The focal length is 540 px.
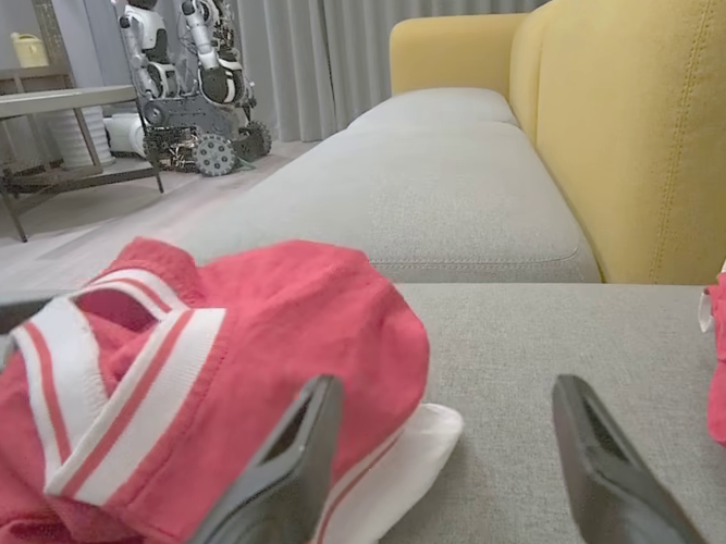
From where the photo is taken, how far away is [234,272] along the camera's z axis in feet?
0.749

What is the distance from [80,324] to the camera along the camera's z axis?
195 millimetres

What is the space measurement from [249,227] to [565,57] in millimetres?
724

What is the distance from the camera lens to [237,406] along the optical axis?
16.7cm

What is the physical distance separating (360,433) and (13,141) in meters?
3.246

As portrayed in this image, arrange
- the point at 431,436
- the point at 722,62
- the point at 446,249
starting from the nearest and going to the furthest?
the point at 431,436, the point at 722,62, the point at 446,249

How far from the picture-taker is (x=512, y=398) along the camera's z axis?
27.2 cm

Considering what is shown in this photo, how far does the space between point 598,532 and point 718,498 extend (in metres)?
0.173

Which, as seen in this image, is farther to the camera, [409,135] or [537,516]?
[409,135]

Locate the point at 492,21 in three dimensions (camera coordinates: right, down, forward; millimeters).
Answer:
(617, -1177, 2640)

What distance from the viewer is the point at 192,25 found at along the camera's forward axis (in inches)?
111.51

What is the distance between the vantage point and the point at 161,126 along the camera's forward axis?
3.158 m

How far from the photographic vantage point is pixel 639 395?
263 mm

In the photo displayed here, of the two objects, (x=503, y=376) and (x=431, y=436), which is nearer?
(x=431, y=436)

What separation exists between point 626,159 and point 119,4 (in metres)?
3.629

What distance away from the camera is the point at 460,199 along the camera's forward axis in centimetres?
75.4

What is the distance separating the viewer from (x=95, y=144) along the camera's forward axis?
330.3 cm

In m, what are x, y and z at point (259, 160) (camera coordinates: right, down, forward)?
(-0.565, -0.614, 3.241)

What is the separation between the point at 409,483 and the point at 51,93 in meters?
2.559

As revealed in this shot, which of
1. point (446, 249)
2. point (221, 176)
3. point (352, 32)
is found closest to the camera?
point (446, 249)

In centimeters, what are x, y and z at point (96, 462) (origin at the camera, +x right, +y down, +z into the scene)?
(-7.5, 5.4, 15.6)

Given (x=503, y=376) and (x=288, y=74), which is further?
(x=288, y=74)

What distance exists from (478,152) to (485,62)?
178.5cm
